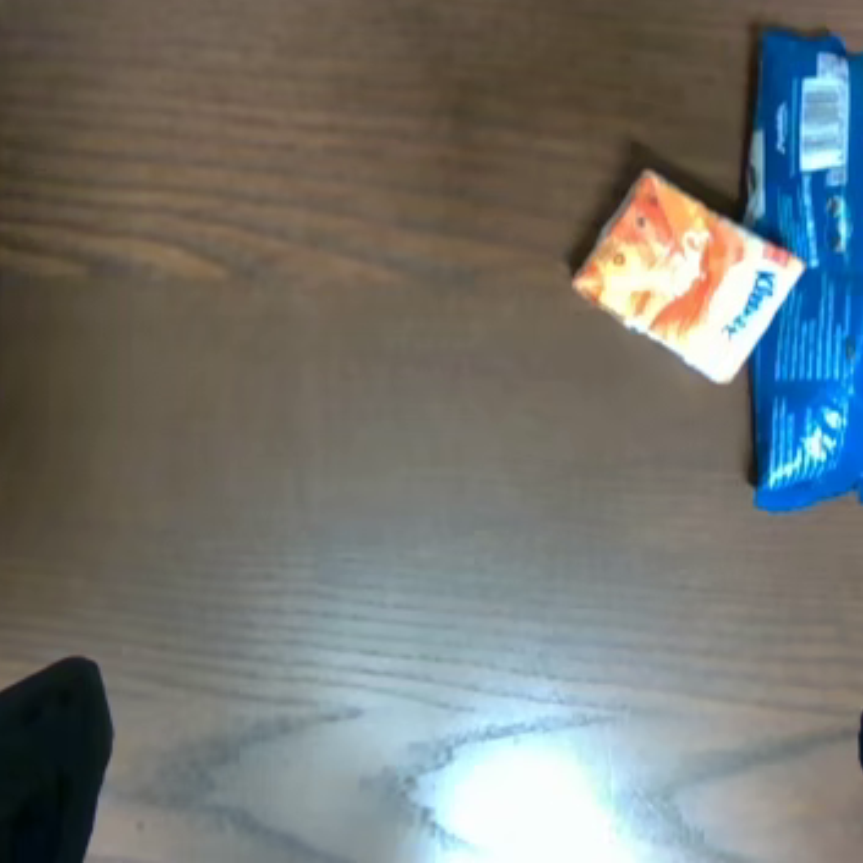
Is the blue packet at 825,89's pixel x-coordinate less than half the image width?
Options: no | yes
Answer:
no
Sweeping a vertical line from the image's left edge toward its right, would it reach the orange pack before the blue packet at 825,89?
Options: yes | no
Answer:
yes
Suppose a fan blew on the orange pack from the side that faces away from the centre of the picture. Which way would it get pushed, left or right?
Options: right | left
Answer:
left
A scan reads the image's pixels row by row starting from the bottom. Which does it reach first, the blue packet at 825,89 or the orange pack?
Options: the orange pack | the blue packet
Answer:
the orange pack
